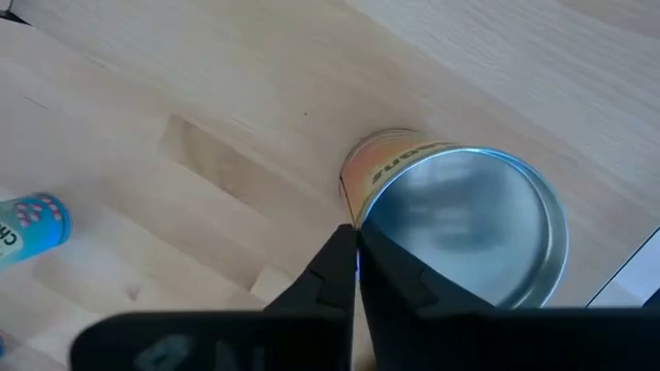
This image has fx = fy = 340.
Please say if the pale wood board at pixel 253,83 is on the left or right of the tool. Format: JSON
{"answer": "left"}
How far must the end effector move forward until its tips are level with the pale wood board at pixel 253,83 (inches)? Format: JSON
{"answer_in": 4.5}
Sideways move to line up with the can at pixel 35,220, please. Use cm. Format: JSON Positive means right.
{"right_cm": -33.0}
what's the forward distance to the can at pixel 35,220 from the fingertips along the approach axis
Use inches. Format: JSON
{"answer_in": 8.9}
